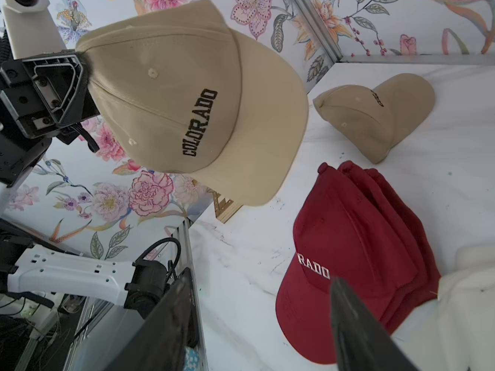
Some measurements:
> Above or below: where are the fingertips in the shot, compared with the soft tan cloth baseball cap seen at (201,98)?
below
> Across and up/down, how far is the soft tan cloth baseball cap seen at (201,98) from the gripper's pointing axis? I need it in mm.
53 mm to the left, 29 mm up
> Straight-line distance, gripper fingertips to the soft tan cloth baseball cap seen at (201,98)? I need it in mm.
167 mm
